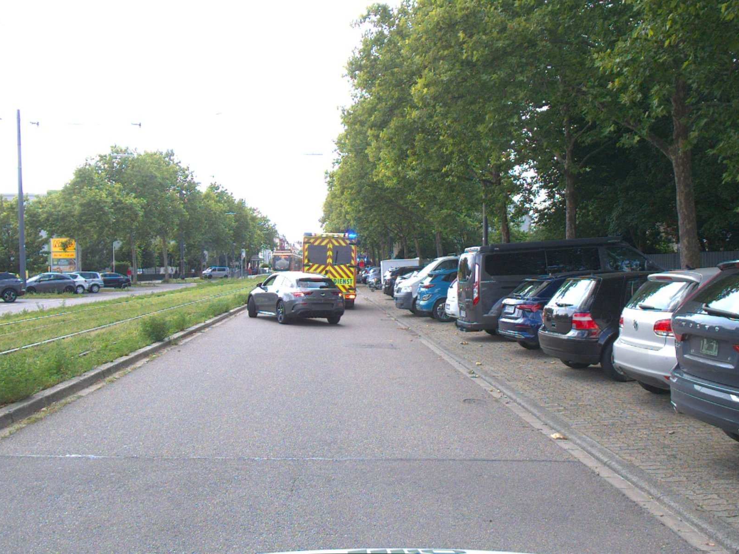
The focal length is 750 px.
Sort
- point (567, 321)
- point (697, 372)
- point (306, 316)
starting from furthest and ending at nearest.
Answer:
point (306, 316) > point (567, 321) > point (697, 372)

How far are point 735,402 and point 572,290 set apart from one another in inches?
244

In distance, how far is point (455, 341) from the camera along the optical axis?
16.5 metres

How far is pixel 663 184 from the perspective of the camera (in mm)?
29943

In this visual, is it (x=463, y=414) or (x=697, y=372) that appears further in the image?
(x=463, y=414)

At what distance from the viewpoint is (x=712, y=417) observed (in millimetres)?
5542

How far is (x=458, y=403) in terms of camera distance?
8.97 metres

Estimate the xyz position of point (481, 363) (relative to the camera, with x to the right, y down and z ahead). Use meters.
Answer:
(1.89, 1.39, 12.56)

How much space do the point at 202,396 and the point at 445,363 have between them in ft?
16.8

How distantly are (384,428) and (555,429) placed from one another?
1737 millimetres

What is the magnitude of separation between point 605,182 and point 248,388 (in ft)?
102

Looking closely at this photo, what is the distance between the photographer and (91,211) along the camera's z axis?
180 feet

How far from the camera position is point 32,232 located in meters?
55.2

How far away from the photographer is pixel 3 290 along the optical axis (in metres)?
39.7

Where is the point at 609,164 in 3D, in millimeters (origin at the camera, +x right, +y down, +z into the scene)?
(11792, -5245, 36570)

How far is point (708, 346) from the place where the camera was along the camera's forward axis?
5.75m

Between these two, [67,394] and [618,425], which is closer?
[618,425]

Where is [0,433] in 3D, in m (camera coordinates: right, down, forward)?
(-3.42, 1.39, 6.92)

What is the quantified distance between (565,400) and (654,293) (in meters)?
1.59

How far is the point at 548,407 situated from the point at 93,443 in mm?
4900

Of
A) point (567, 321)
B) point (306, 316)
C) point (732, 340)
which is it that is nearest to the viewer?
point (732, 340)

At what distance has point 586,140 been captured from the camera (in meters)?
27.6

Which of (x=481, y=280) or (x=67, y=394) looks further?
(x=481, y=280)
